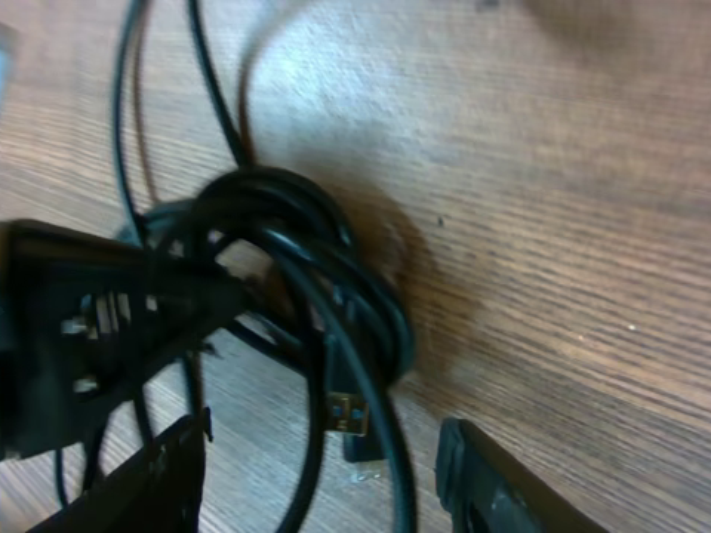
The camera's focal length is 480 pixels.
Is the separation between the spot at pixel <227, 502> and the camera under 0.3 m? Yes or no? yes
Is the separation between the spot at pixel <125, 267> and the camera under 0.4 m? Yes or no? yes
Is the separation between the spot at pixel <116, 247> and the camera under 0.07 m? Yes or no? no
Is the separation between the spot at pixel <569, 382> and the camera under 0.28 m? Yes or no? yes
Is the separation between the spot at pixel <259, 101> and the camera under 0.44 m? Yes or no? yes
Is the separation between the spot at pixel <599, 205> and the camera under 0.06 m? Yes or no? no
